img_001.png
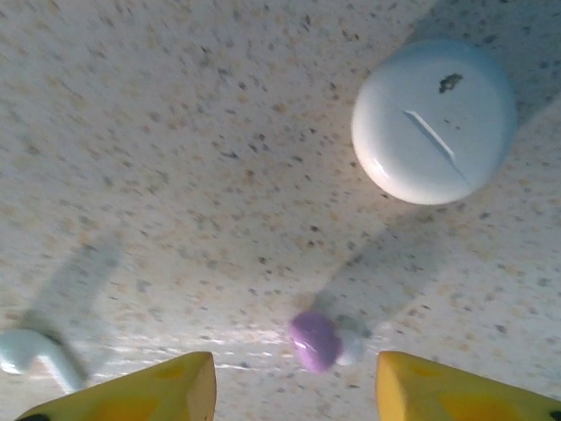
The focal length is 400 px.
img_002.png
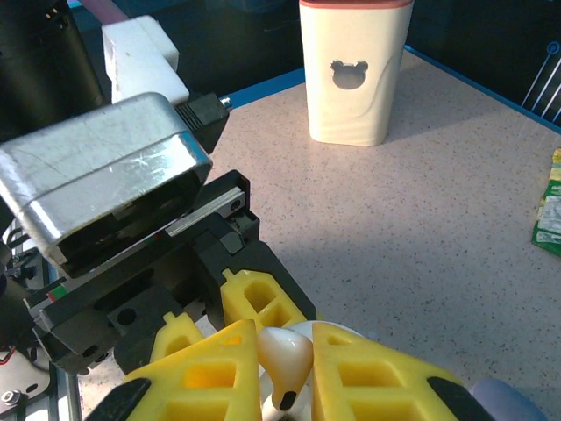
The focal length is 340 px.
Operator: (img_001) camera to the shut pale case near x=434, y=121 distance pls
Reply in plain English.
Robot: About 4.5 inches.
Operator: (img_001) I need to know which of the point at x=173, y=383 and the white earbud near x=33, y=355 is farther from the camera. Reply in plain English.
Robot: Looks like the white earbud near x=33, y=355.
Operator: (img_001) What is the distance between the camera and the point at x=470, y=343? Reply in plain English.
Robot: It's roughly 5.7 inches from the lens.
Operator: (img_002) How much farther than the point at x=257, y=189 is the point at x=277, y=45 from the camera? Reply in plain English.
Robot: By about 6.8 inches.
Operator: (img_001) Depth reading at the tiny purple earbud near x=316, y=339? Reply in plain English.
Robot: Maybe 5.3 inches.
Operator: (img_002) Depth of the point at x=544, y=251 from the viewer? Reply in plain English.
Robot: It's roughly 15.2 inches from the lens.
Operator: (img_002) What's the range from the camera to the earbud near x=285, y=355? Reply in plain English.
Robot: Maybe 3.3 inches.
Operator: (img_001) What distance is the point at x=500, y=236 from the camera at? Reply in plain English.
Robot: That's 5.5 inches.
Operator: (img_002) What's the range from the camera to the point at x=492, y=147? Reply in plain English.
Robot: Looks like 19.6 inches.
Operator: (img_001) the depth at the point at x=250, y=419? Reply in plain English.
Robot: Close to 5.8 inches.
